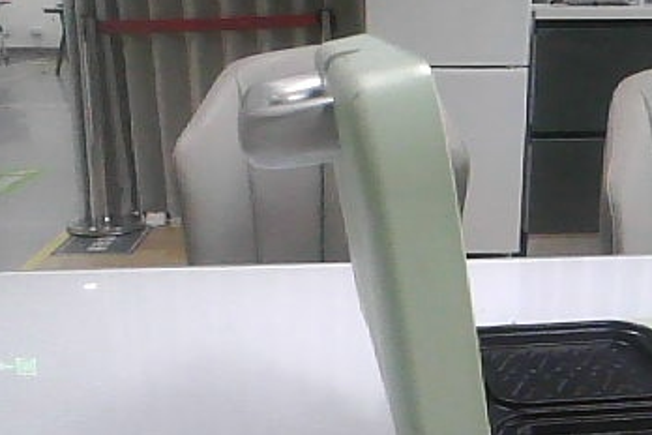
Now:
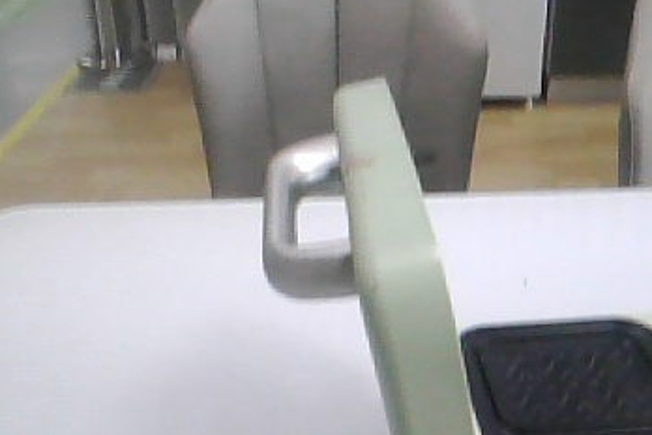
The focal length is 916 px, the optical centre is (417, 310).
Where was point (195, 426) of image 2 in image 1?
out of view
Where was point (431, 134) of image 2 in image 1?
hidden
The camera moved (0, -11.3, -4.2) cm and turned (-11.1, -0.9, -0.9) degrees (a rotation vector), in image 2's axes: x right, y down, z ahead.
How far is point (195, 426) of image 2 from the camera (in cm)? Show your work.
Same point in image 1: out of view, so can't triangulate
Depth ≈ 62.9 cm
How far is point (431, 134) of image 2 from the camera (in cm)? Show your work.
Same point in image 1: hidden, so can't triangulate
Depth ≈ 159.1 cm
